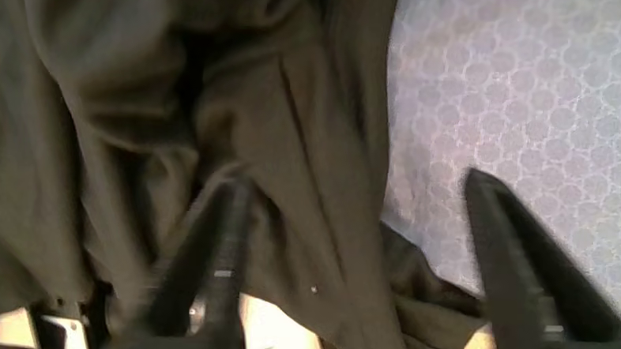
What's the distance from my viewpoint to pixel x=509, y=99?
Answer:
5.8 in
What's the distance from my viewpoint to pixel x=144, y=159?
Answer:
6.7 in
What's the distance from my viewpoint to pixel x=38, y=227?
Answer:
7.4 in
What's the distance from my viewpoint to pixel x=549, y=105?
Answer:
5.7 in
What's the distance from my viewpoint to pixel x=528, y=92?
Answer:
5.7 in
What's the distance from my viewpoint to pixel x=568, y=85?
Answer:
5.5 in
